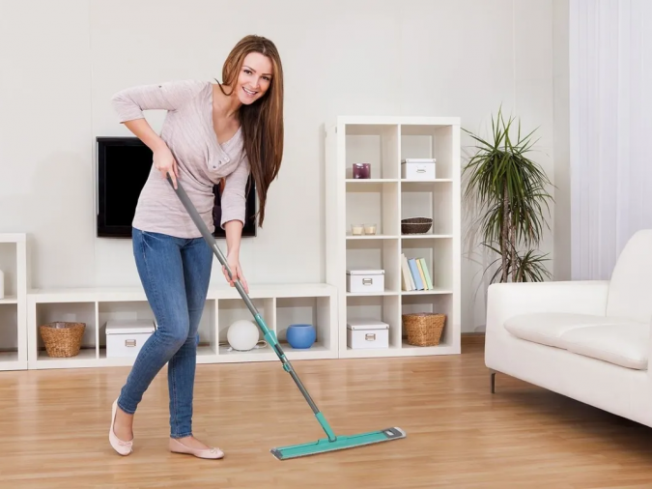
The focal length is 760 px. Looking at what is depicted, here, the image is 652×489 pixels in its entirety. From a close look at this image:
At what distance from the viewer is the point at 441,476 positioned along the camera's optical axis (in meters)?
2.36

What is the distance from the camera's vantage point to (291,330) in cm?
453

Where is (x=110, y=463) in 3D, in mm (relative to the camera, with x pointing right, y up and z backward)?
(-700, -711, -2473)

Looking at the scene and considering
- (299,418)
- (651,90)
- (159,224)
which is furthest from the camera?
(651,90)

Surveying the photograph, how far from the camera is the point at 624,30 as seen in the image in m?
4.30

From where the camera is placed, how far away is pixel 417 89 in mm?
4950

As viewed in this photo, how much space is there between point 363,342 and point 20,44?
268 centimetres

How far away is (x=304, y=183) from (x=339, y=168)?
0.42 metres

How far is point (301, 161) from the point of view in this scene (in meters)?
4.81

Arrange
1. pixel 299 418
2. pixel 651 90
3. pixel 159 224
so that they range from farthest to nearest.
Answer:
pixel 651 90, pixel 299 418, pixel 159 224

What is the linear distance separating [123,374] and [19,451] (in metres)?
1.37

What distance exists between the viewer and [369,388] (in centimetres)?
365

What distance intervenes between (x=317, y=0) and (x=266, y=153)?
270 centimetres

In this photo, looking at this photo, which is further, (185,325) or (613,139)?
(613,139)

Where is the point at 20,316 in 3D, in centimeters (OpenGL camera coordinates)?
(-165, -39, -411)

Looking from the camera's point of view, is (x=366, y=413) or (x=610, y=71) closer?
(x=366, y=413)

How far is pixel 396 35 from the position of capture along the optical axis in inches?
194

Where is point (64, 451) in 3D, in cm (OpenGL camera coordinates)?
(-90, -71, -261)

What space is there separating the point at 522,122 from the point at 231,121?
10.4 ft

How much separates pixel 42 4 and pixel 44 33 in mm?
170

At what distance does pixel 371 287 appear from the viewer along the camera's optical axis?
4553mm

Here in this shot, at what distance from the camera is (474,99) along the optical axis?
504 cm

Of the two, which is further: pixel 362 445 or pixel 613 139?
pixel 613 139
